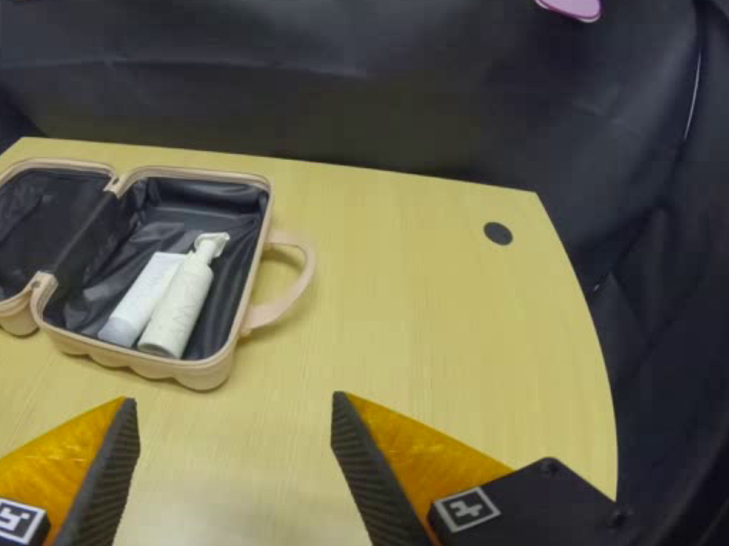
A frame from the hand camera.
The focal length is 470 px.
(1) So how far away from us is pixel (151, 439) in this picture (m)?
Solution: 0.41 m
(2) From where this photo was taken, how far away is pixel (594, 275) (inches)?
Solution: 41 in
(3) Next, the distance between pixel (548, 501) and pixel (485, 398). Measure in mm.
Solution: 457 mm
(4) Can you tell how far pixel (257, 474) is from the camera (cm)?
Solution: 41 cm
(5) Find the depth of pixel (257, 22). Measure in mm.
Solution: 659 mm
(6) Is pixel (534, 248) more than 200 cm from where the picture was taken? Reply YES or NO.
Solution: NO
